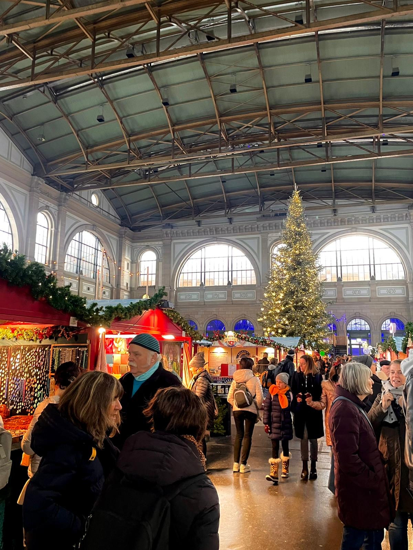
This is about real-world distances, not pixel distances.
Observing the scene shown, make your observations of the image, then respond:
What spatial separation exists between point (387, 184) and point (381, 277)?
5.02 metres

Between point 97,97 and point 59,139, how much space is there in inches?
119

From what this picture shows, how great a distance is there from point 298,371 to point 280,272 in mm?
13649

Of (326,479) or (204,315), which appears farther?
(204,315)

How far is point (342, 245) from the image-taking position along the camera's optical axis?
2416 cm

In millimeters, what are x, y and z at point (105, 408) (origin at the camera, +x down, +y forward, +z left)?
(612, 1938, 459)

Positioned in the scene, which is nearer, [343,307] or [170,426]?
[170,426]

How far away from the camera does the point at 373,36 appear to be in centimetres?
1252

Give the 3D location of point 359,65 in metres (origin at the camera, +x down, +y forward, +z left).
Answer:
(-6.79, 13.73, -4.95)

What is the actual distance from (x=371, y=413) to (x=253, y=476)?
2.95m

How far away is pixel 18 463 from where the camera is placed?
11.3 feet

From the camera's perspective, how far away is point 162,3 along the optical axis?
36.3 ft

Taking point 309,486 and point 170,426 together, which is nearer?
point 170,426

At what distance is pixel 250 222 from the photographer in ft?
82.5

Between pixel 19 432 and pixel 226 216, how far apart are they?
21.1m

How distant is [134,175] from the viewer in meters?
21.7

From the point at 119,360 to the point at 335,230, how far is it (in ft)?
62.3

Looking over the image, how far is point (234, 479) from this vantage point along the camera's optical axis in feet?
17.2

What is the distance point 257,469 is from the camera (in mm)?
5711

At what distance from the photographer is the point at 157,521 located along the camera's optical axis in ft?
4.07

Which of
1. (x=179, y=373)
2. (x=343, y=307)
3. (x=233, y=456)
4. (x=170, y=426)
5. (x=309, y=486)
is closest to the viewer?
(x=170, y=426)

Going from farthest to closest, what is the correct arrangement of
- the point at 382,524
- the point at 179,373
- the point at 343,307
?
1. the point at 343,307
2. the point at 179,373
3. the point at 382,524

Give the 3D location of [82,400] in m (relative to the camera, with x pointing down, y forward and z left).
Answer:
(0.57, 1.91, 0.56)
